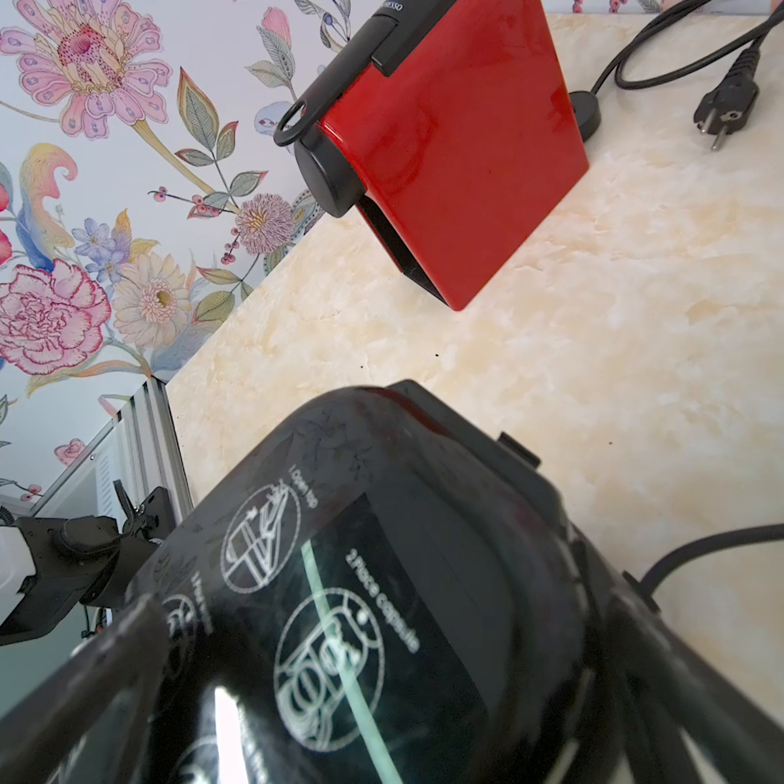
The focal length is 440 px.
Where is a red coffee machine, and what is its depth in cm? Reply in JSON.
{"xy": [434, 134], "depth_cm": 32.9}
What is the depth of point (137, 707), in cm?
8.4
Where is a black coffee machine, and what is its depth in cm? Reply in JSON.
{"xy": [378, 619], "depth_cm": 7.8}
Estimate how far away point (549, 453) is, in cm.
31.4
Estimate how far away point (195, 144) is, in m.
0.577
